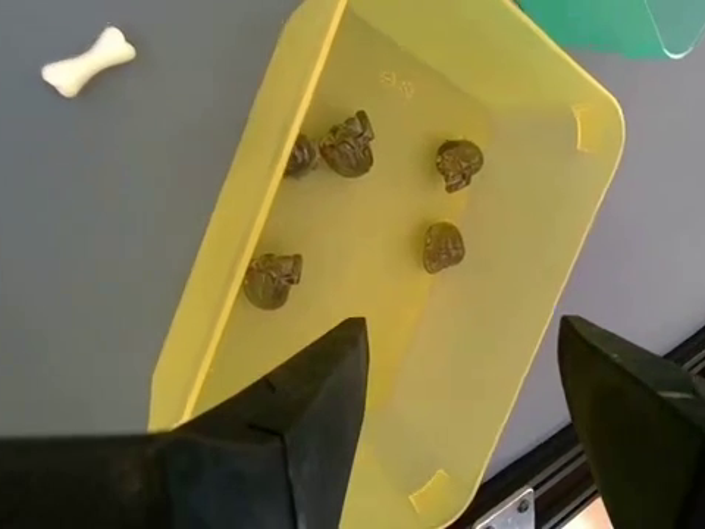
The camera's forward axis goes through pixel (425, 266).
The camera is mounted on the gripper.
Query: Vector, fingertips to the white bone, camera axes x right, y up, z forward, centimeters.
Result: (-11.4, 7.4, 2.8)
